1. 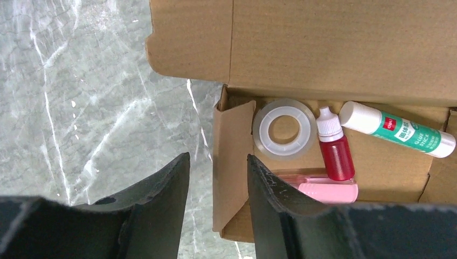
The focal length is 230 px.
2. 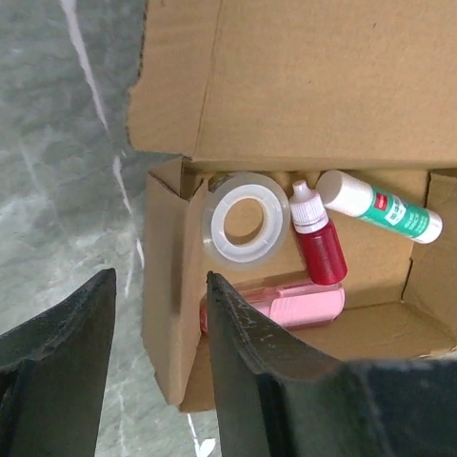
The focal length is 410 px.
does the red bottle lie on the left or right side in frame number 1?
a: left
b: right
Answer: b
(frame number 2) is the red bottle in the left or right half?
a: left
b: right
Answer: b
